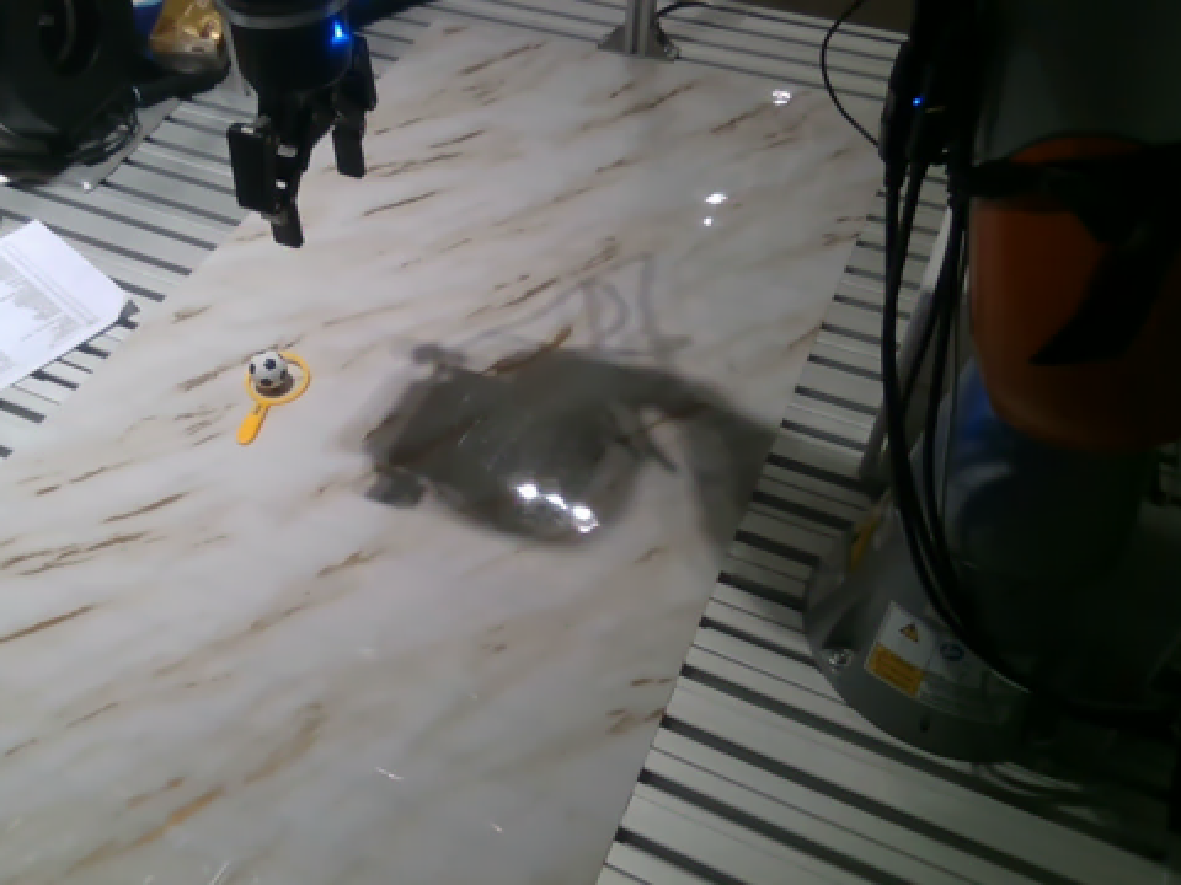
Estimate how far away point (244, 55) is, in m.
0.722
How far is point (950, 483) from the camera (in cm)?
68.0
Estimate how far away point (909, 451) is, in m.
0.710
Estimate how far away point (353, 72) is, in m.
0.814
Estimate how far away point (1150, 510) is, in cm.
65.3
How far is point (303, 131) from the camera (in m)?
0.759
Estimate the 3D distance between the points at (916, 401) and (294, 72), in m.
0.450
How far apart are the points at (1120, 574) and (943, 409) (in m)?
0.136
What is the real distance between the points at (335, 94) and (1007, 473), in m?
0.493
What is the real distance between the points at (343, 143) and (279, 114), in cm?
11.1
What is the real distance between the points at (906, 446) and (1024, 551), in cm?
9.6
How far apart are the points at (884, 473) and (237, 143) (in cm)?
47.0
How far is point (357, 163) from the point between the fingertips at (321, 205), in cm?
4.5
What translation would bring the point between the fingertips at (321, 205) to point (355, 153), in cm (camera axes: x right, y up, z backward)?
2.5, 4.0, -0.8
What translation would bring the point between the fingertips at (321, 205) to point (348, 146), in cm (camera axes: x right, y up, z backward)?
1.9, 4.5, -0.6
